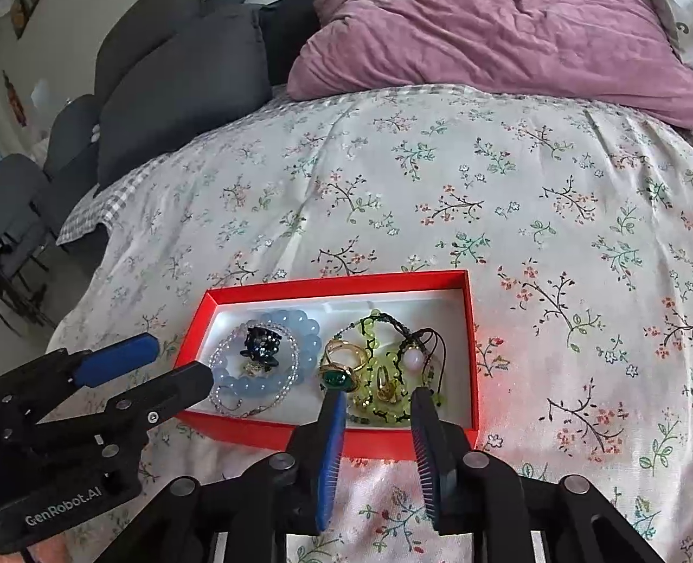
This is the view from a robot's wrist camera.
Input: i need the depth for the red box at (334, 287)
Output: 20.4 cm
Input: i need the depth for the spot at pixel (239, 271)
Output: 30.8 cm
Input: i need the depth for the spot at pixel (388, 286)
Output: 19.6 cm
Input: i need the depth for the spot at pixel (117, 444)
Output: 8.6 cm
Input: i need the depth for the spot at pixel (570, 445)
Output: 13.8 cm
